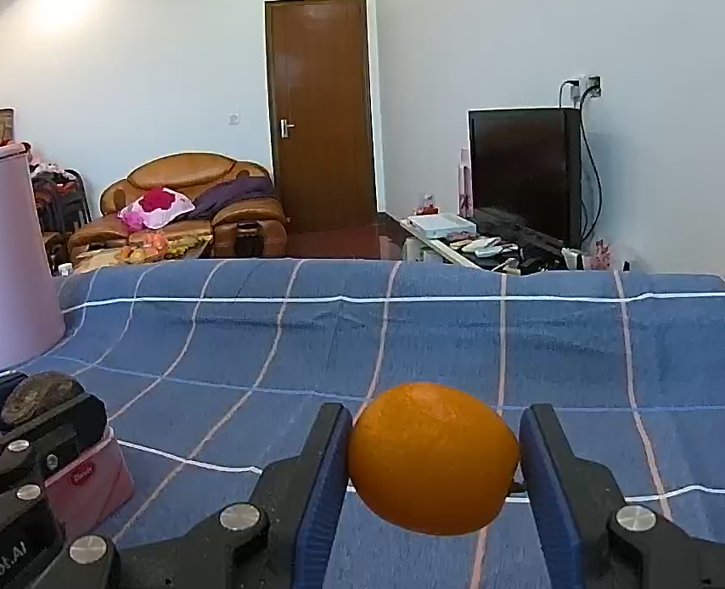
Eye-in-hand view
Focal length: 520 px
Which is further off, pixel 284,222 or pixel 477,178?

pixel 284,222

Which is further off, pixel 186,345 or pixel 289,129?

pixel 289,129

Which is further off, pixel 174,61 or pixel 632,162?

pixel 174,61

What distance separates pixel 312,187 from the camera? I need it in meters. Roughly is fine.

4.4

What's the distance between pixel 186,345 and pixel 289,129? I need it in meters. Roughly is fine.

4.1

